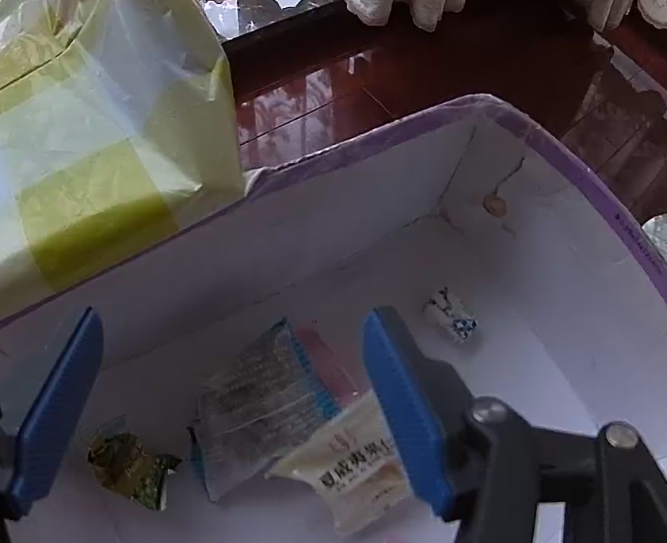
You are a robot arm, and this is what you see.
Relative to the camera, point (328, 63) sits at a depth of one hundred eleven centimetres.
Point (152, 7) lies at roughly eighteen centimetres from the camera.
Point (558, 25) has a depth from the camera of one hundred thirty-six centimetres.
